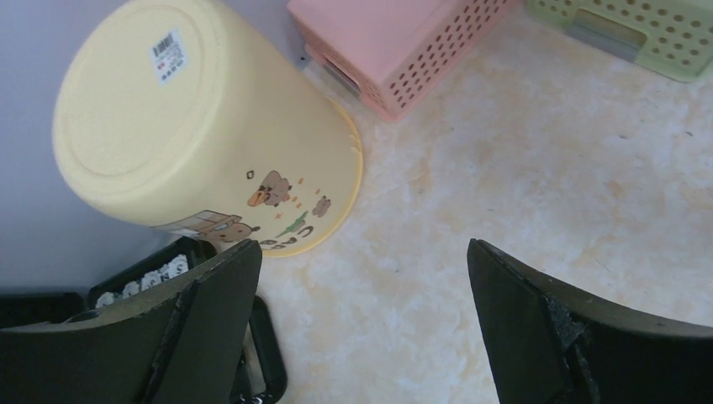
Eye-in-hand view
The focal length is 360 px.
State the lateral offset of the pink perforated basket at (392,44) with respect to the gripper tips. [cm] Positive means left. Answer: -3.3
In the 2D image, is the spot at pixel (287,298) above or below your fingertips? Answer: Below.
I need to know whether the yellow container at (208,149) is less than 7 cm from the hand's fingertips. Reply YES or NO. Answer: NO.
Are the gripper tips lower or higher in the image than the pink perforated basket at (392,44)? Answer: Lower.
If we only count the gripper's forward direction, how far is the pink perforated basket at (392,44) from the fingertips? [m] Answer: 0.318
